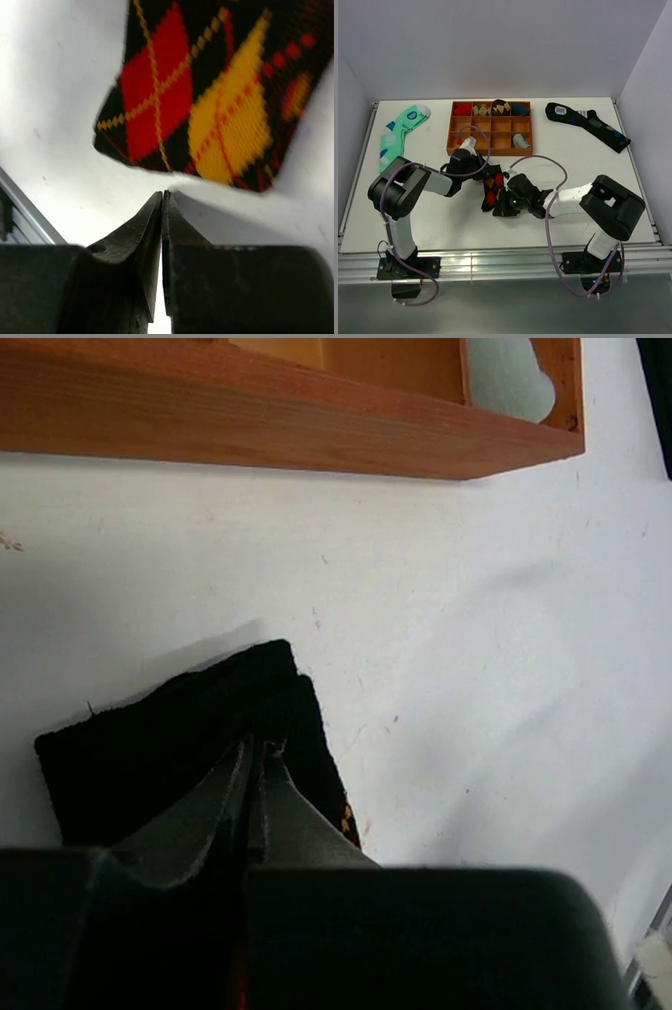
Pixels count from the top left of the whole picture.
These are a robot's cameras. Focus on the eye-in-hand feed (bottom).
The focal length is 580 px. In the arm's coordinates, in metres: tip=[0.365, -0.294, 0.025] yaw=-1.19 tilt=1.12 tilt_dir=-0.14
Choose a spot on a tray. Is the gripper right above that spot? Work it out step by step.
Tray: at (175, 412)
Going straight down, the gripper lands at: (219, 747)
Gap right in the image ≈ -0.040 m
Gap up in the image ≈ 0.068 m
Image right, in the arm's axes = (cos(yaw), sin(yaw)) = (cos(-1.19), sin(-1.19)) = (0.372, -0.928)
Image up, in the arm's axes = (-sin(yaw), cos(yaw)) = (0.928, 0.372)
Move = gap right × image right + gap up × image up = -0.040 × (0.372, -0.928) + 0.068 × (0.928, 0.372) = (0.048, 0.062) m
New position = tip + move = (0.365, -0.294) + (0.048, 0.062) = (0.413, -0.232) m
Length of the move = √(0.048² + 0.062²) = 0.078 m
Lined up (within 0.02 m)? 0.078 ≥ 0.02, so no
